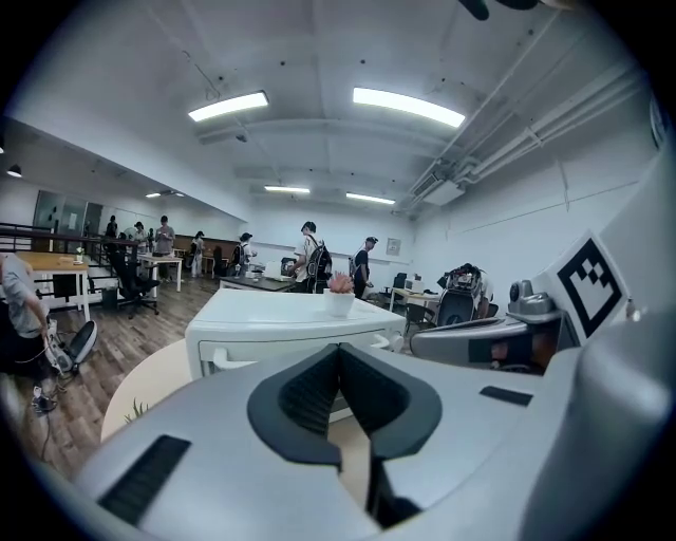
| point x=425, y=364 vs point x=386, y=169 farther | Point x=386, y=169 |
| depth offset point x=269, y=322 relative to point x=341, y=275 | -7.9 centimetres |
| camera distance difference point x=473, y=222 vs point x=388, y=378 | 237.3 centimetres |
